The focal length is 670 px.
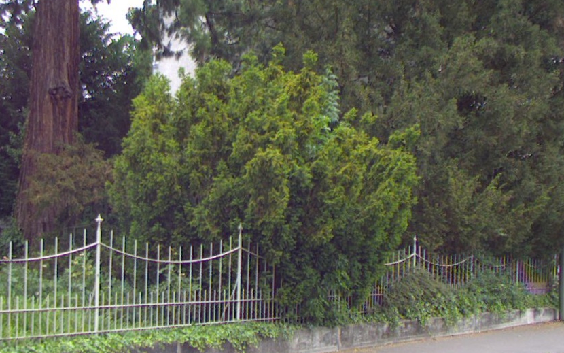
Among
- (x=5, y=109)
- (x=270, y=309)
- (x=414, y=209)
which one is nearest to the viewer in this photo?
(x=270, y=309)

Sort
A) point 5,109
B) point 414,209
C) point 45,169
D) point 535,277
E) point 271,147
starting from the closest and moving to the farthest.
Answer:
1. point 271,147
2. point 414,209
3. point 45,169
4. point 535,277
5. point 5,109

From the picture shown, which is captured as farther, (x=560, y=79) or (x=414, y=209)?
(x=560, y=79)

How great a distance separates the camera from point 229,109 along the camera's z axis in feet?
33.1

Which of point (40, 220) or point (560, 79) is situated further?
point (40, 220)

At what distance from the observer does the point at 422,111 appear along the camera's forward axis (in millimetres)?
12194

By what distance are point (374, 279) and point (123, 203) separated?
4.13 meters

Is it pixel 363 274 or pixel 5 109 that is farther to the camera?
pixel 5 109

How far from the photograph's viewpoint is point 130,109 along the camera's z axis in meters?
9.73

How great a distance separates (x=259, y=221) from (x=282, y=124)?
1176mm

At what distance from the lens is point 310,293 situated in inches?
375

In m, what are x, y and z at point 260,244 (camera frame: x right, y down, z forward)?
(-0.29, 0.86, 9.07)

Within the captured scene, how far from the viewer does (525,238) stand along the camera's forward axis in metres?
14.6

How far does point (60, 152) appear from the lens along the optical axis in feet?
48.5

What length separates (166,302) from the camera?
8.62m

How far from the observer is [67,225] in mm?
14791

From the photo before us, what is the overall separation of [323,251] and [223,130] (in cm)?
212

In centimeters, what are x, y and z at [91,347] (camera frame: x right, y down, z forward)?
(-187, 162, 639)

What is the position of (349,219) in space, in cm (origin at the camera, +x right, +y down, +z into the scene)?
(88, 56, 949)

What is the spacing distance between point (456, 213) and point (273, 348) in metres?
5.28

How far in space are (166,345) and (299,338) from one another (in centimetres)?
246

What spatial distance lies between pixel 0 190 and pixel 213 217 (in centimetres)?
1980

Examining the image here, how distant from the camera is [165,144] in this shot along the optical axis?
9339 millimetres
